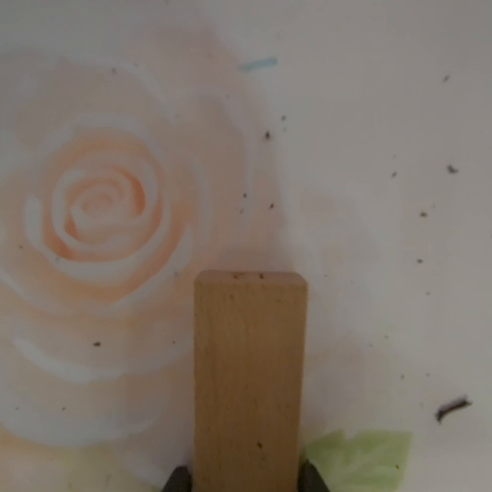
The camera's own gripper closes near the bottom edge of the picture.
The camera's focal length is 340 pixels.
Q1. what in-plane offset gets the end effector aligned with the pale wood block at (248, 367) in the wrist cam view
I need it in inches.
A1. 0.0 inches to the right, 1.6 inches up.

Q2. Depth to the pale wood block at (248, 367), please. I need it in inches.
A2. 3.0 inches.

